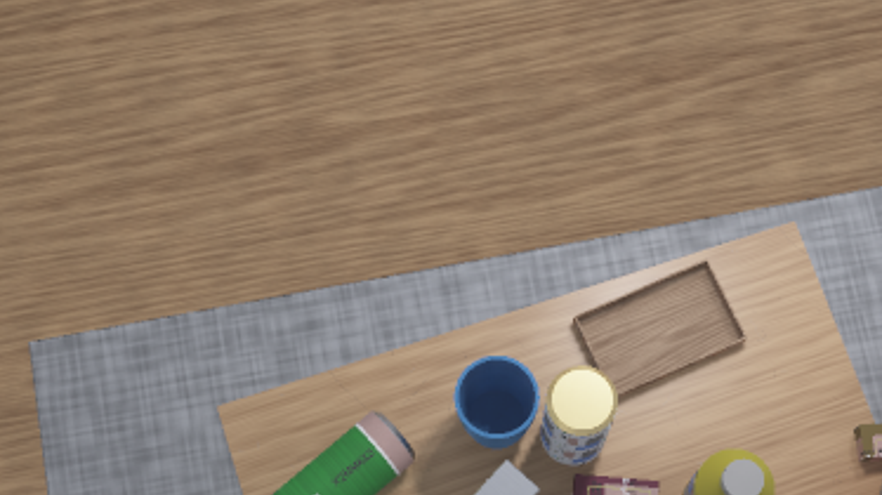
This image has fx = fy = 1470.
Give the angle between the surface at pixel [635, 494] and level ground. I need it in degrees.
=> 0
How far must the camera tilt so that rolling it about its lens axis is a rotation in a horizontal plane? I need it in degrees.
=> 19
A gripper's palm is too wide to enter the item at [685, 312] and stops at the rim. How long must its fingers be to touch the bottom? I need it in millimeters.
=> 14
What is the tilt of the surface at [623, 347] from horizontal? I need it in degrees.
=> 0
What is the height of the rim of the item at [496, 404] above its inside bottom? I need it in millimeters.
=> 77
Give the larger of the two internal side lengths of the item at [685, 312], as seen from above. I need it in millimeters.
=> 119
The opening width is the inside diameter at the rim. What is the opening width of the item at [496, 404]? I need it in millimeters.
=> 59
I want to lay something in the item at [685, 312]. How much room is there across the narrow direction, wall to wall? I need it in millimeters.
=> 72
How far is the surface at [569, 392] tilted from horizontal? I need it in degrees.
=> 1
